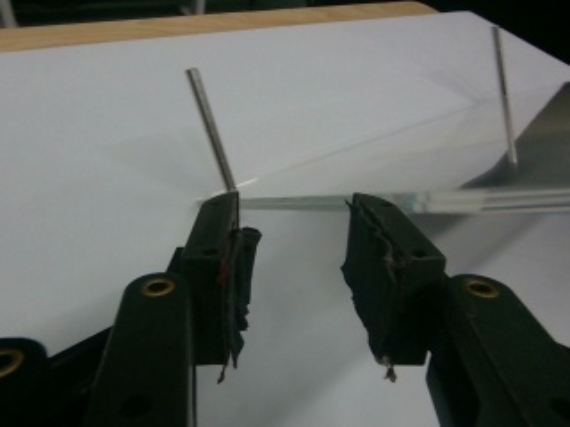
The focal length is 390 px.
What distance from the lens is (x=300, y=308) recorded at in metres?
0.18

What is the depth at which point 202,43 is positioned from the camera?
334 millimetres

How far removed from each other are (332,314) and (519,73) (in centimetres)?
43.4

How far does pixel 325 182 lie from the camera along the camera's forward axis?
24.5cm

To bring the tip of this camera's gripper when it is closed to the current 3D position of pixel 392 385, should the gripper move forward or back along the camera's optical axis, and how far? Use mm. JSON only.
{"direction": "forward", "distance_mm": 54}

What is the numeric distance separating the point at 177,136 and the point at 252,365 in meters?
0.15

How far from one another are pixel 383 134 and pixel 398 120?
31 millimetres

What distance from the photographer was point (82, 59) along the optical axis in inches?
10.76

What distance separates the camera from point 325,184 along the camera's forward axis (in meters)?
0.24

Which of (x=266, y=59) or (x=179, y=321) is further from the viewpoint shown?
(x=266, y=59)

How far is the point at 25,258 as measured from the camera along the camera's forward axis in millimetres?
162

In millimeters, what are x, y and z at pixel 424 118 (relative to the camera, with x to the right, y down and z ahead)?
(117, -80, 333)

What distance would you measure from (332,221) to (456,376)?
0.16 m

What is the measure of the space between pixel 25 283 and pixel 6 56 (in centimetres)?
18.9

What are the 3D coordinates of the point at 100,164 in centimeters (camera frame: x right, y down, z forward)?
(-10.3, -2.7, 21.0)

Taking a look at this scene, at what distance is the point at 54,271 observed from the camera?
6.35 inches

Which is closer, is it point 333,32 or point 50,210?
point 50,210

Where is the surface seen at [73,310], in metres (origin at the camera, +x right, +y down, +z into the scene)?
(-0.086, 0.040, 0.152)

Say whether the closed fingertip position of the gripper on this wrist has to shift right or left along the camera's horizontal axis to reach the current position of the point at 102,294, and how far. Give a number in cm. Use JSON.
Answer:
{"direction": "left", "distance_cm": 8.0}

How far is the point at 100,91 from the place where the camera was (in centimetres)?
25.3

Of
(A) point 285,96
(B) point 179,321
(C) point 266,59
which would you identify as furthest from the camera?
(C) point 266,59

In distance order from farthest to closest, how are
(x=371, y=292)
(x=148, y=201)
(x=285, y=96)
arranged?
(x=285, y=96)
(x=148, y=201)
(x=371, y=292)

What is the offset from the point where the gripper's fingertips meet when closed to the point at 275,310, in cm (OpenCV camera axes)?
(-0.7, 4.2, 6.3)

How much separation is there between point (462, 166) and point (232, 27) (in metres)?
0.27

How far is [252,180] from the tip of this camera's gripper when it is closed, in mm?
122

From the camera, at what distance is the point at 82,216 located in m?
0.18

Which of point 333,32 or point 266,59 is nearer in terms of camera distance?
point 266,59
